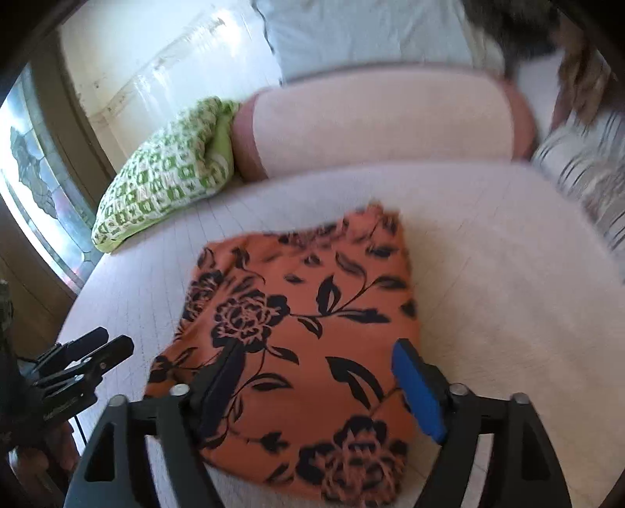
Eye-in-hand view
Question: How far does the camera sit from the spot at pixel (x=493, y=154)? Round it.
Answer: 0.40 m

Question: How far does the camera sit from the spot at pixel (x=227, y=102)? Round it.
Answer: 0.64 m

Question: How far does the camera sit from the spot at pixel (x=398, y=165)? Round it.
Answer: 0.47 m

